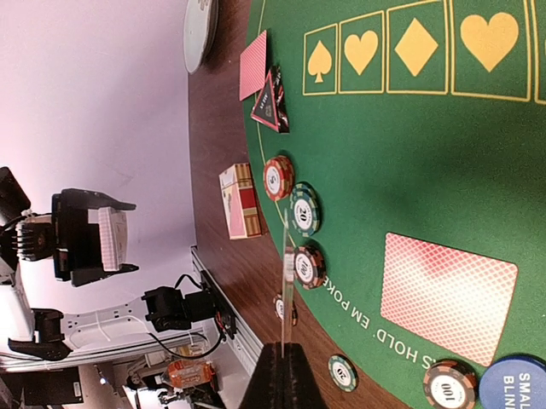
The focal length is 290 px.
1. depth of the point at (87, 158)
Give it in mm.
580 millimetres
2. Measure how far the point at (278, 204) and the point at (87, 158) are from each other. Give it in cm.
54.1 centimetres
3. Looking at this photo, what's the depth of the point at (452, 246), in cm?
13.6 centimetres
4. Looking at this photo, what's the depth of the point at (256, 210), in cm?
35.3 centimetres
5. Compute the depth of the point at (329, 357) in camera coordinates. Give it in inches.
10.0 inches
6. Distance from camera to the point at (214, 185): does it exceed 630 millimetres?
no
